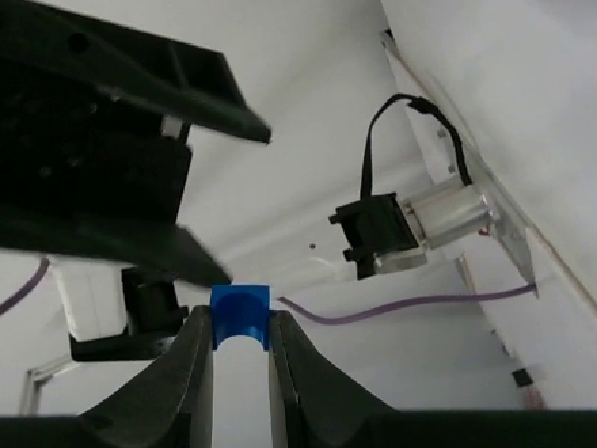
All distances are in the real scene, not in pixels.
1. Say how far the spot at pixel column 379, row 42 is from the spot at pixel column 379, row 228. Answer in a sentence.
From the spot at pixel column 379, row 42 to the spot at pixel column 379, row 228 it is 37.7 cm.
2. How far is the spot at pixel column 379, row 42 from me, looking through this camera? Answer in a sentence.
The spot at pixel column 379, row 42 is at a depth of 82.6 cm.
3. How far apart, point to point, are the spot at pixel column 305, row 21 and the spot at pixel column 75, row 121? Answer in a sentence.
The direct distance between the spot at pixel column 305, row 21 and the spot at pixel column 75, row 121 works out to 62.1 cm.
4. Quick one: the spot at pixel column 379, row 228 or the spot at pixel column 128, row 95, which is farther out from the camera? Answer in a sentence.
Depth comparison of the spot at pixel column 128, row 95 and the spot at pixel column 379, row 228: the farther is the spot at pixel column 379, row 228.
